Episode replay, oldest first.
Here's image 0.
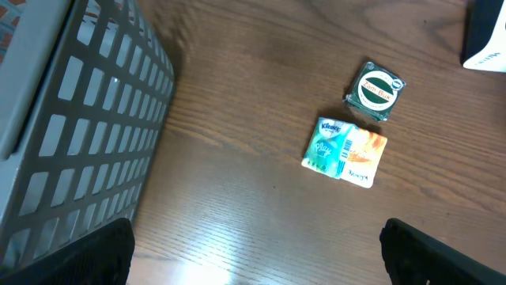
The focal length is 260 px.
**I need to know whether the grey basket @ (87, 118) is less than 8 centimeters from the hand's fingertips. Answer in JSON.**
{"result": false}

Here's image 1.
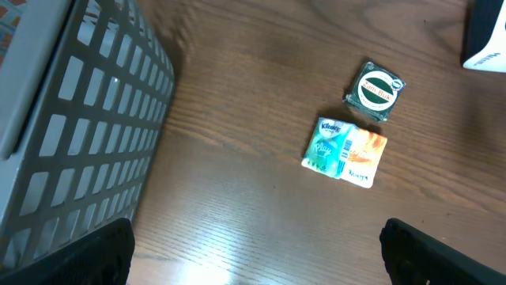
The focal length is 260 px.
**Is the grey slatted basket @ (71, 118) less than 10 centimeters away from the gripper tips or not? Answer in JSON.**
{"result": false}

